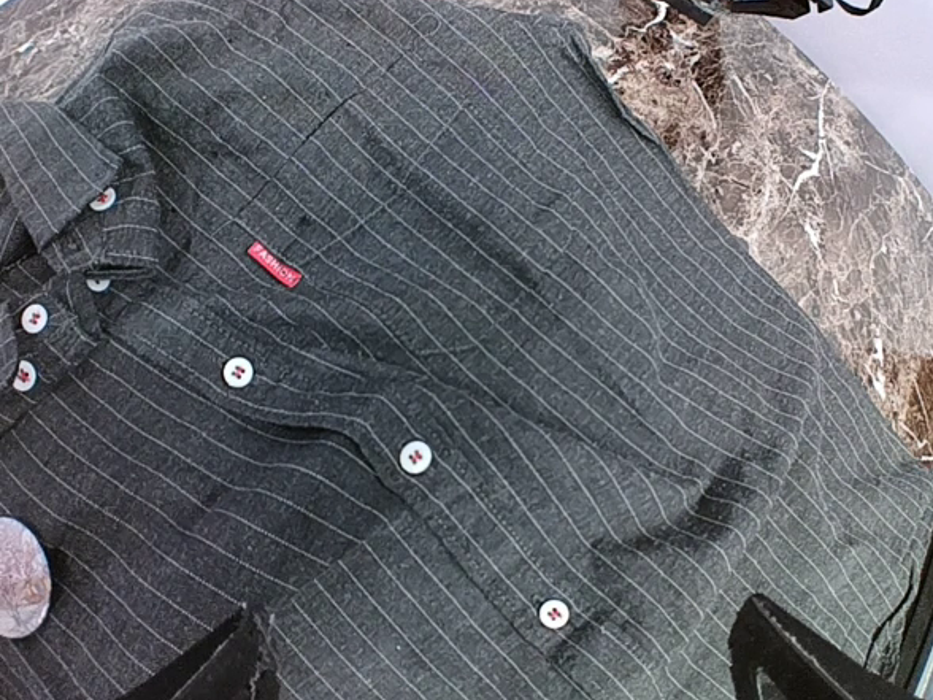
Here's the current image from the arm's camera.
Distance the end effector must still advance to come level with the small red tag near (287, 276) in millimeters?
Along where the gripper points, the separation between its tips and the small red tag near (287, 276) is 136mm.
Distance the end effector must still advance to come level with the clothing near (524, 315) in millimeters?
Along where the gripper points, the separation between its tips and the clothing near (524, 315) is 152mm.
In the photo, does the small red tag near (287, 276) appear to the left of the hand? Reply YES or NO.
YES
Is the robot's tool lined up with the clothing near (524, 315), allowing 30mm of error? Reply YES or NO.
YES
